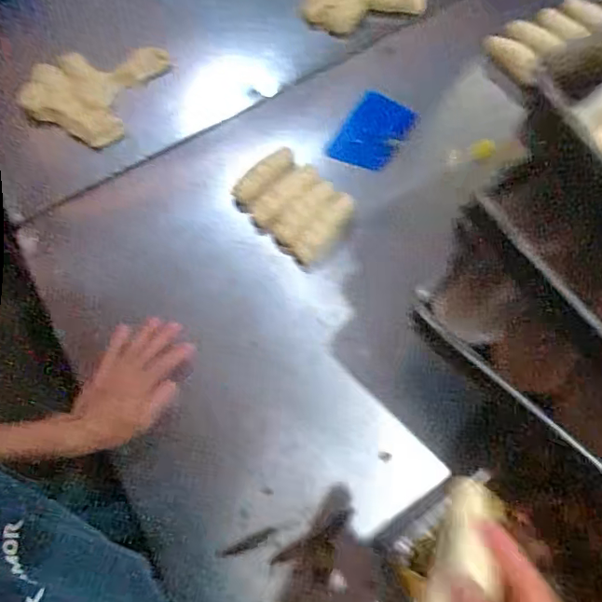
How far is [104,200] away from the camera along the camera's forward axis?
76.1 cm

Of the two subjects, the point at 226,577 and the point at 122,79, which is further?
the point at 122,79

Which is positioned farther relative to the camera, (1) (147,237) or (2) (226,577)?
(1) (147,237)

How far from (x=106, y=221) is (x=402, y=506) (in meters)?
0.546

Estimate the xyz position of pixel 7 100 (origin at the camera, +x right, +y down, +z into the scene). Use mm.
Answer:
(-451, -309, 800)

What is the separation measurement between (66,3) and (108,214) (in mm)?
533

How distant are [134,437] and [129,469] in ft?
0.110

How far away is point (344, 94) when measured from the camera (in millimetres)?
812

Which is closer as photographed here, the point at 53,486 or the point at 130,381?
the point at 53,486

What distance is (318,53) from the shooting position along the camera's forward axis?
82.8 centimetres

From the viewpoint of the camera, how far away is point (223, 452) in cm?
58.0

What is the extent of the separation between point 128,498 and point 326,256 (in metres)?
0.361

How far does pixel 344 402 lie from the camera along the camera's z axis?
60.2 centimetres

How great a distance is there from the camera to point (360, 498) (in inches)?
21.76

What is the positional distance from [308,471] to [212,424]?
0.121 m

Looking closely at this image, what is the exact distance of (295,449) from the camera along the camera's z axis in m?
0.583

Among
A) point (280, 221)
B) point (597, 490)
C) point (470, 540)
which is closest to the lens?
point (470, 540)

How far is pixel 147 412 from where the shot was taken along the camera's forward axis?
0.593 metres

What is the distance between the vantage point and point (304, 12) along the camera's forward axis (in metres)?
0.853

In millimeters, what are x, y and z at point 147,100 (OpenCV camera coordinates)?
(-238, -312, 808)

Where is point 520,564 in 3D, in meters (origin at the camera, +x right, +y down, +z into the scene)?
(0.132, 0.158, 0.312)

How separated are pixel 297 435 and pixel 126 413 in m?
0.196

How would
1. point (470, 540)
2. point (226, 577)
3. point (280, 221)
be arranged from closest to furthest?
point (470, 540), point (226, 577), point (280, 221)
